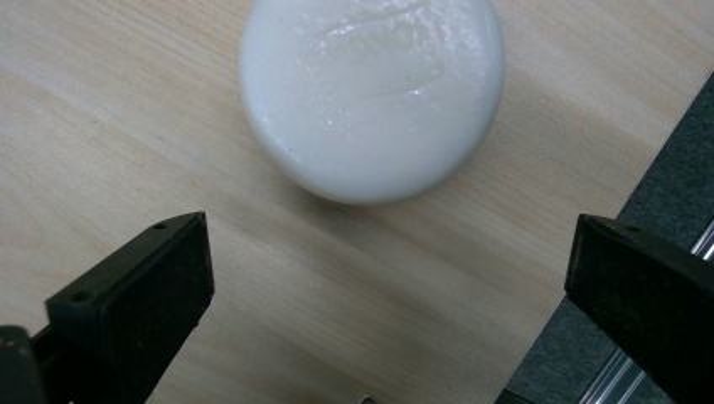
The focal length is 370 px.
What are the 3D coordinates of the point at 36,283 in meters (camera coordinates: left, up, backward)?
(0.113, -0.029, -0.128)

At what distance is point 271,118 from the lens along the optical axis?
0.278ft

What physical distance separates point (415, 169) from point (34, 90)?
0.429 ft

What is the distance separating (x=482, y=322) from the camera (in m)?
0.13

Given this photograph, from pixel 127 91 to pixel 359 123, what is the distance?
88 millimetres

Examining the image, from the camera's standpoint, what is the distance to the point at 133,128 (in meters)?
0.12

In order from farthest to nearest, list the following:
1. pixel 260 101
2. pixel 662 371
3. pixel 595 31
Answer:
pixel 595 31
pixel 260 101
pixel 662 371

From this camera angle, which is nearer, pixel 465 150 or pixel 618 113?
pixel 465 150

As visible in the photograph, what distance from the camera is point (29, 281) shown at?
128 millimetres

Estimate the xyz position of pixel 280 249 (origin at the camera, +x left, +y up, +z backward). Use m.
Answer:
(0.026, -0.017, -0.126)

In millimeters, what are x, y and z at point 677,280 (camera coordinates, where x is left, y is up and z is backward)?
(-55, -13, -62)

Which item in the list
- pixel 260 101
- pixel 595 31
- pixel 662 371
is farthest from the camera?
pixel 595 31

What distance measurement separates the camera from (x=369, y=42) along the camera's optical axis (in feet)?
0.27

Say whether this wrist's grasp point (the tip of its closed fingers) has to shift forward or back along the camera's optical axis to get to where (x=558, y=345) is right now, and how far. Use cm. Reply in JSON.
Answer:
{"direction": "forward", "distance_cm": 57.9}

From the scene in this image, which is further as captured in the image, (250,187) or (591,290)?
(250,187)

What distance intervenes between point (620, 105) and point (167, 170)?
15.2cm

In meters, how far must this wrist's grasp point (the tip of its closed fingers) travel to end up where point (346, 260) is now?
0.02

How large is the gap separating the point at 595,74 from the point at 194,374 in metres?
0.17

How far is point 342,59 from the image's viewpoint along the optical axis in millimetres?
83

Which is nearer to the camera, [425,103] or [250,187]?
[425,103]

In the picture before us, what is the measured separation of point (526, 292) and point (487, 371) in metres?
0.03

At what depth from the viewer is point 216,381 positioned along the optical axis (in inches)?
5.20

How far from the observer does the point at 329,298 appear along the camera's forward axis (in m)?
0.13

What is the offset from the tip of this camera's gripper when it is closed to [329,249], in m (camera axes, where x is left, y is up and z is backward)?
(0.018, -0.010, -0.013)

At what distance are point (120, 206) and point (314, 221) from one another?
0.219 feet

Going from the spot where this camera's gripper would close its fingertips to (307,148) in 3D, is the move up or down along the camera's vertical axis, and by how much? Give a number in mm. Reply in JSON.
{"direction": "up", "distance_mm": 19}

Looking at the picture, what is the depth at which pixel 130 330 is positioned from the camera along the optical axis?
0.06m
